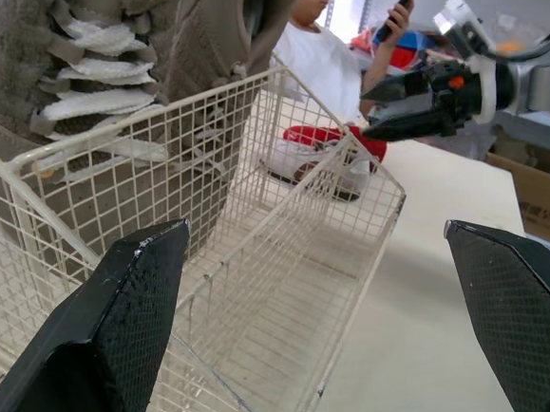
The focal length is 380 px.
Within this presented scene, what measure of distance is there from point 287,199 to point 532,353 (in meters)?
0.16

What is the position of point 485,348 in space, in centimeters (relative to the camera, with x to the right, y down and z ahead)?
(4.7, 3.2, 8.1)

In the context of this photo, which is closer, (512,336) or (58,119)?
(512,336)

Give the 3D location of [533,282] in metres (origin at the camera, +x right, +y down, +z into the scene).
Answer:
(0.046, 0.014, 0.065)

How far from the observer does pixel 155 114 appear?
0.20 meters

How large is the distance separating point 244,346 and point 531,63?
1.149ft

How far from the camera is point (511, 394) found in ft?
0.23

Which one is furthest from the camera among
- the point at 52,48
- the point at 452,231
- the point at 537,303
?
the point at 52,48

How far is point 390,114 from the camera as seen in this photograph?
359 millimetres

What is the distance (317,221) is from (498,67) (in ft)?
0.74

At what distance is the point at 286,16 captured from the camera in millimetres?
261

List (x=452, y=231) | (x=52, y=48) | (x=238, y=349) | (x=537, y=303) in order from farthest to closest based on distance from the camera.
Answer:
(x=238, y=349) > (x=52, y=48) > (x=452, y=231) > (x=537, y=303)

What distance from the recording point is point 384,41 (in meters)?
1.16

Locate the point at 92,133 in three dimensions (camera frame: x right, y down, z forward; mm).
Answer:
(-79, -32, 163)

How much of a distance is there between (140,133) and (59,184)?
46 millimetres

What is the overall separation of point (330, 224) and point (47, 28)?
1.197ft

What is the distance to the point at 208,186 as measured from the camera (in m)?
0.30

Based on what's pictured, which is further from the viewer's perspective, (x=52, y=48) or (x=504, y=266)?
(x=52, y=48)

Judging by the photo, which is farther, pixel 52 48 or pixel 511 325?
pixel 52 48

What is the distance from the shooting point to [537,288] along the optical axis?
0.210 ft

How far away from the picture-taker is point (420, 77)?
1.157 ft

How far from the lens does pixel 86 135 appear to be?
0.16 metres

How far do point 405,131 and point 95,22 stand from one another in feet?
0.91
